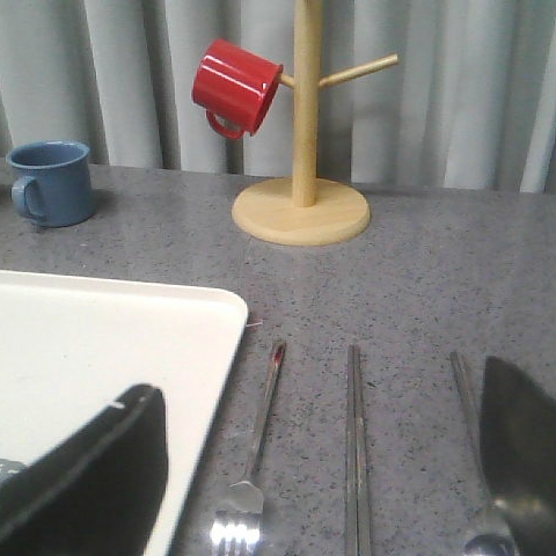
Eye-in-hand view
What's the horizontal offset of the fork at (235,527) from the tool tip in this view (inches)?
Left by 2 inches.
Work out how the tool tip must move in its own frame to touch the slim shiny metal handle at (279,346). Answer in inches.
Left by 1 inch, down by 5 inches and forward by 11 inches.
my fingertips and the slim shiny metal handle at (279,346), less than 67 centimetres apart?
Yep.
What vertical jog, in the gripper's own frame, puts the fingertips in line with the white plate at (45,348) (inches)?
The TCP, moving up or down in gripper coordinates to center on the white plate at (45,348), needs to go 5 inches down.
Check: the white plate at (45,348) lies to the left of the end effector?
Yep.
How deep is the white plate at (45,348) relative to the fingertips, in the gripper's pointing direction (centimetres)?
27 centimetres.
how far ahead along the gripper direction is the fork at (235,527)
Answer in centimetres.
13 centimetres.
